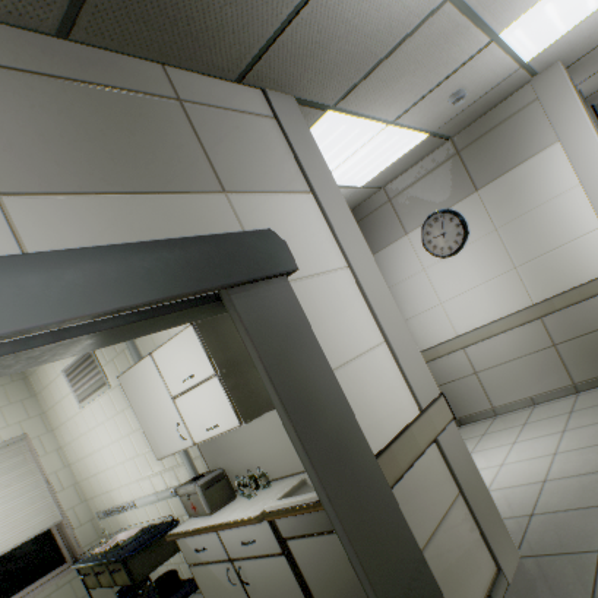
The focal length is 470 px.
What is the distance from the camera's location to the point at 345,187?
555 centimetres

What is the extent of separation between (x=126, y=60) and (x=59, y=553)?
5660mm

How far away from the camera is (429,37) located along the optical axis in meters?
3.31

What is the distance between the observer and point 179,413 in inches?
140

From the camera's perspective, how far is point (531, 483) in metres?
3.63

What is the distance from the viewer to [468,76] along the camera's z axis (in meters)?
4.21

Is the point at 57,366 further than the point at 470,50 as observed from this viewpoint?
Yes

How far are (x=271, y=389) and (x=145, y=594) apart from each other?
158 inches

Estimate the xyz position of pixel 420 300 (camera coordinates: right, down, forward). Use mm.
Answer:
(1620, 46, 6184)

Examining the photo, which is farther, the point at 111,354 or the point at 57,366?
the point at 57,366

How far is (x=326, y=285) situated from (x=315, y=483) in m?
1.11

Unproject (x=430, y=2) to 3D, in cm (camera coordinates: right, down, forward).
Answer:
(79, -173, 295)

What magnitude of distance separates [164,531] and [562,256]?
16.3 feet

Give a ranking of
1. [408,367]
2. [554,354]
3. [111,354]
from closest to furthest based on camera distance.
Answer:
[408,367] < [111,354] < [554,354]

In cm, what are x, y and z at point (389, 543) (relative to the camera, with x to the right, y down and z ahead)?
(40, 108, 195)

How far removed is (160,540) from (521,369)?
4.45 m

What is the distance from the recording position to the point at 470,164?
555cm

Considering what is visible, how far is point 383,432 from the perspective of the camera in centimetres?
239

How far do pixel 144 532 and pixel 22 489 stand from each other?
1966 mm

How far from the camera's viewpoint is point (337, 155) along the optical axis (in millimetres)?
4483

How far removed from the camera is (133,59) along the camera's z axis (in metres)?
2.30

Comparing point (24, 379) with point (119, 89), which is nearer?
point (119, 89)

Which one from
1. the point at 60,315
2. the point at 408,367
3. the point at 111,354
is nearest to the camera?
the point at 60,315
